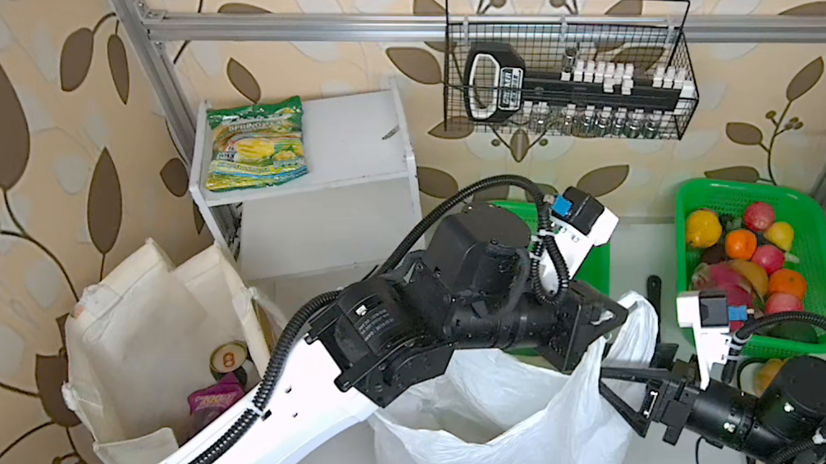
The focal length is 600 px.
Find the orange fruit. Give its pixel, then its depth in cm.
(741, 243), 110.6 cm
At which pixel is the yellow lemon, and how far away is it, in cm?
(704, 228), 109.6 cm
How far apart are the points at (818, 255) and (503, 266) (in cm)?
85.4
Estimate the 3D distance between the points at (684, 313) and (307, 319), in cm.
35.0
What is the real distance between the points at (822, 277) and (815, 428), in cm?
63.8
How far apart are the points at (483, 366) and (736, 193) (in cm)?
70.3
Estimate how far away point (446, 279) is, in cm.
43.3
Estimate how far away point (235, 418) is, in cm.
41.9
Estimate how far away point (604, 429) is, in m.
0.644
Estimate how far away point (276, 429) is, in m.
0.406
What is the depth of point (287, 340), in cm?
42.4
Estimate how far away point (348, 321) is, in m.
0.431
